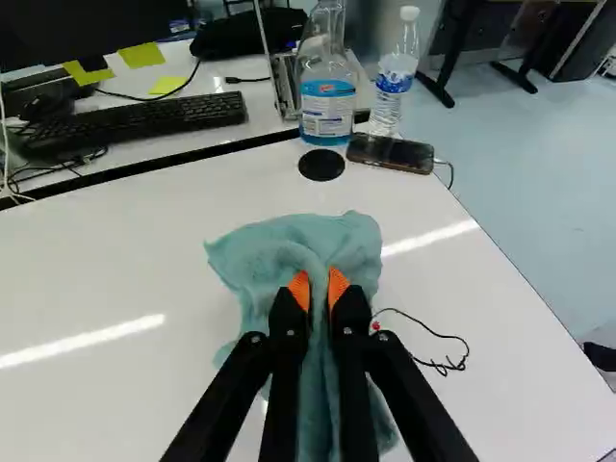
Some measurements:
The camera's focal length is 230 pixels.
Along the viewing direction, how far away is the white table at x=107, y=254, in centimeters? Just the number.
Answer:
34.2
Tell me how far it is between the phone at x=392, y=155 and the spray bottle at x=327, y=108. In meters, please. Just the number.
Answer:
0.148
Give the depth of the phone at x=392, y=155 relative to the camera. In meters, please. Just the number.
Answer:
0.441
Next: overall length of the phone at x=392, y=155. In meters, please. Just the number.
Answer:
0.162
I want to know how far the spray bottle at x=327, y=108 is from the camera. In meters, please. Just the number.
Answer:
0.406
